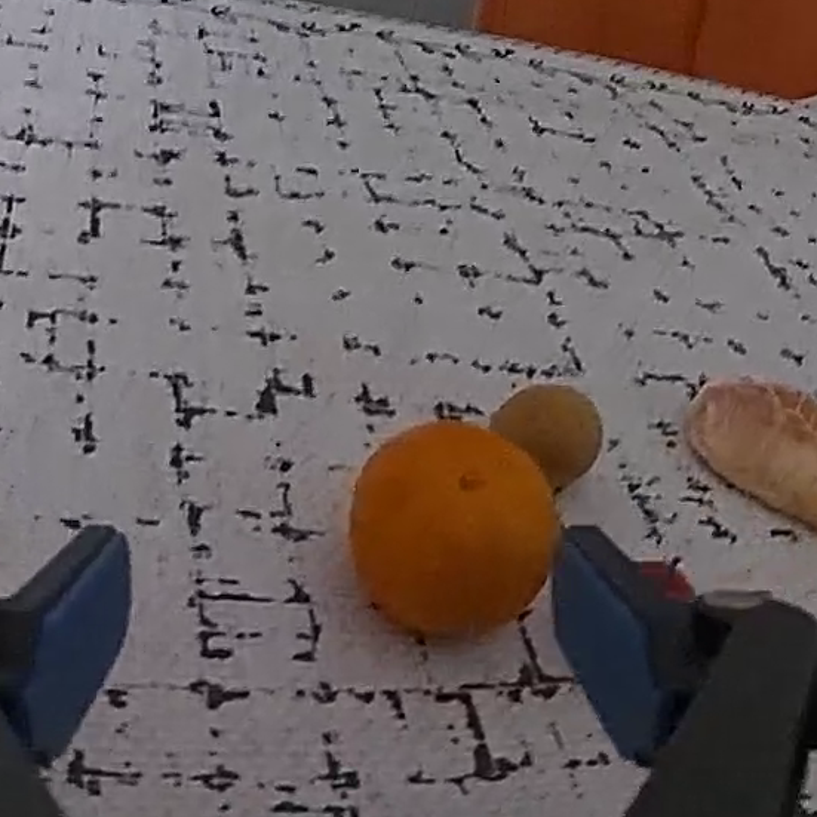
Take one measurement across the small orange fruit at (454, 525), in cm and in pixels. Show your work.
Physical size: about 4.1 cm
Endpoints: (454, 421), (454, 633)
Apparent size = 633 - 421 = 212 px
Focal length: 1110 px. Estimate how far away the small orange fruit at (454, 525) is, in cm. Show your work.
Distance from the camera = focal length * physical size / apparent size = 1110 * 4.1 / 212 = 21.5 cm
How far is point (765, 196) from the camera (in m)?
0.448
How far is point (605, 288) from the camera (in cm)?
33.9
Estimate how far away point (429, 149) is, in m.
0.400
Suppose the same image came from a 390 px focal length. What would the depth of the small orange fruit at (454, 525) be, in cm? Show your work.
Distance from the camera = focal length * physical size / apparent size = 390 * 4.1 / 212 = 7.5 cm
